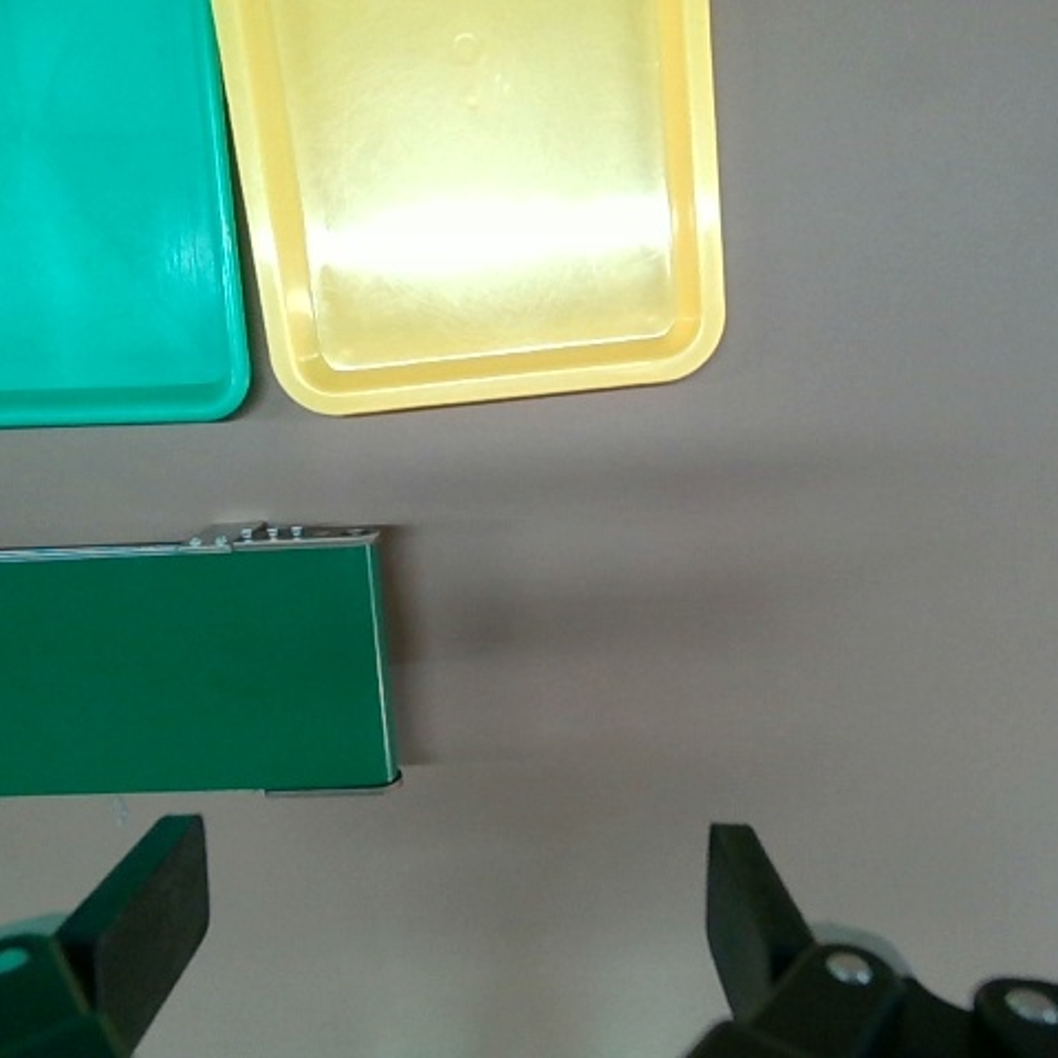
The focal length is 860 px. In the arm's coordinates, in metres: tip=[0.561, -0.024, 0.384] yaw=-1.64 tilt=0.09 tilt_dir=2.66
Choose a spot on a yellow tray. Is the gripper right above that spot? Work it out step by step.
Yellow tray: at (470, 201)
Spot straight below the gripper: (520, 507)
Error right in the image ~ -0.027 m
Error up in the image ~ 0.184 m
Image right, in the arm's axes = (cos(yaw), sin(yaw)) = (cos(-1.64), sin(-1.64)) = (-0.069, -0.998)
Image up, in the arm's axes = (-sin(yaw), cos(yaw)) = (0.998, -0.069)
Move = error right * image right + error up * image up = -0.027 * (-0.069, -0.998) + 0.184 * (0.998, -0.069) = (0.185, 0.014) m
Goal = tip + move = (0.561, -0.024) + (0.185, 0.014) = (0.746, -0.010) m
Distance to move = sqrt(0.185**2 + 0.014**2) = 0.186 m
Lined up (within 0.02 m)? 0.186 >= 0.02, so no
